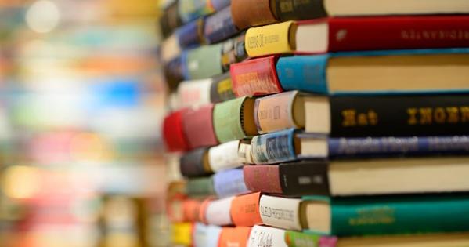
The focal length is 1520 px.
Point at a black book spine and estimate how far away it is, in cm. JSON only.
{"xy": [304, 178], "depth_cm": 137.7}
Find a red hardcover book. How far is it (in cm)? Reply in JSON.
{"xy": [255, 77], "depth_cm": 149.7}
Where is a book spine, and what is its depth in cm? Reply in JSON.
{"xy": [303, 73], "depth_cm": 137.3}
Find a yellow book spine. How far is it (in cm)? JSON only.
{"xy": [269, 39], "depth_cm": 145.3}
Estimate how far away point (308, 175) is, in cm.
137.2
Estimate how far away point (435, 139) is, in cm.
138.0
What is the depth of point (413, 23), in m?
1.376
